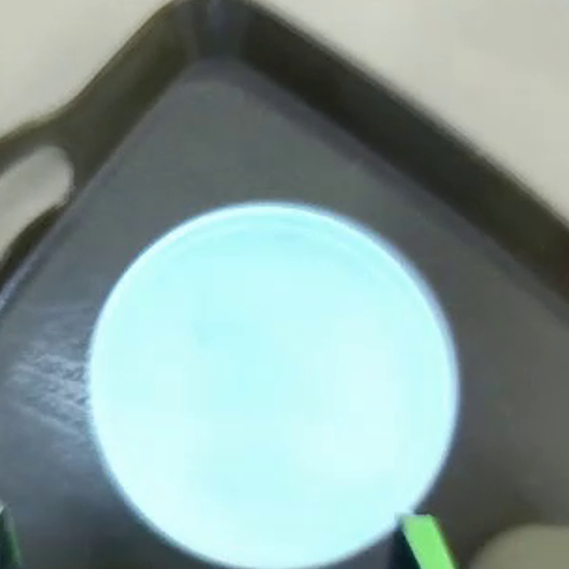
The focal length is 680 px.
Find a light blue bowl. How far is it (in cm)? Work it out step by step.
Location: (273, 378)
Endpoints: (89, 387), (457, 387)
Size in the image = 457 - 89 = 368 px
Actual size ~ 11.4 cm
Depth = focal length * actual size / size in the image = 680 * 11.4 / 368 = 21.1 cm
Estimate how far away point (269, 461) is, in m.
0.20
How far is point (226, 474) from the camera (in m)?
0.20
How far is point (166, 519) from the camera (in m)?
0.19
